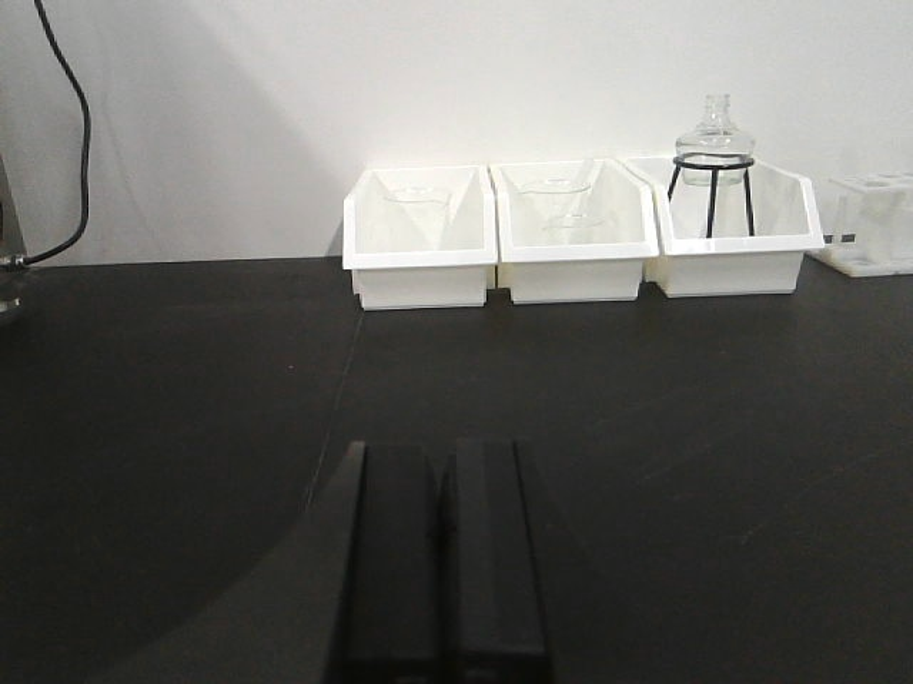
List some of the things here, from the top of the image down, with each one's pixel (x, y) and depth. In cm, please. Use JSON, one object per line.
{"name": "clear glass bottle", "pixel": [716, 140], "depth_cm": 72.0}
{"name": "black metal stand", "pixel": [679, 163], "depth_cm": 74.0}
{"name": "white plastic bin", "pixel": [579, 230], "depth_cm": 78.2}
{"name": "white plastic bin", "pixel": [872, 235], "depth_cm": 77.6}
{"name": "white plastic bin", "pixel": [414, 237], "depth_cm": 86.7}
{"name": "white plastic bin", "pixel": [732, 261], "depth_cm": 69.9}

